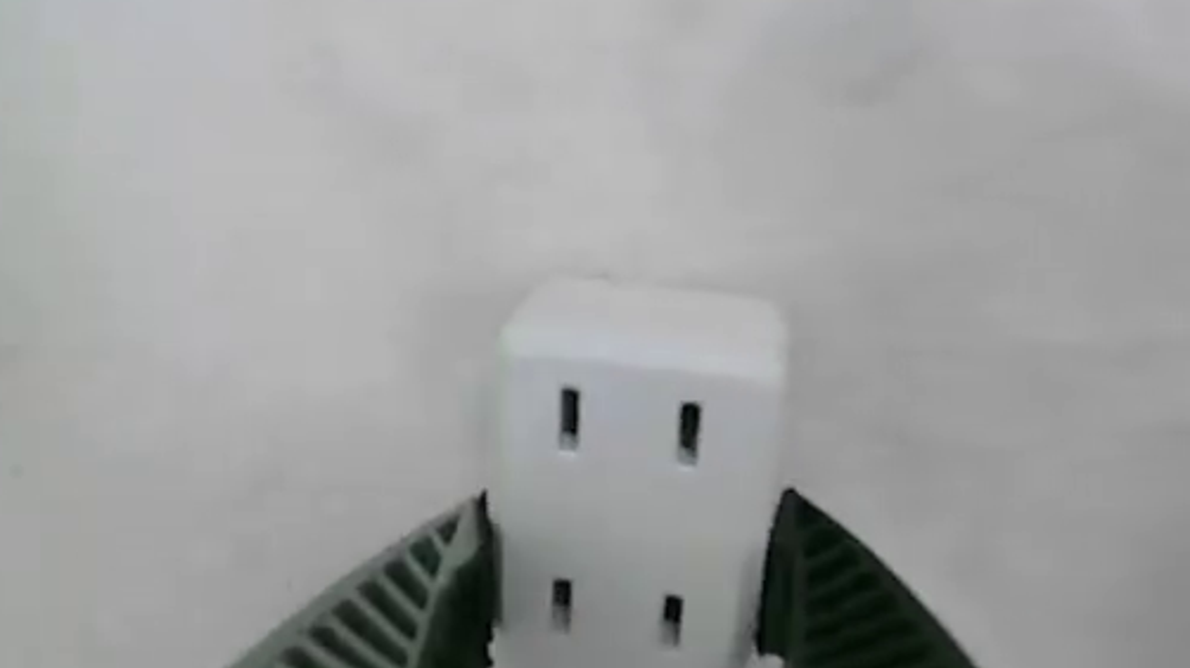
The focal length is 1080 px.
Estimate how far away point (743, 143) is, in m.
0.10
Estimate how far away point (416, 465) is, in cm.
11.7
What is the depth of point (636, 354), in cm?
10.4
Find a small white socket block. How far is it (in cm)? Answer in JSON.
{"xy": [636, 437], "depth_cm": 10.7}
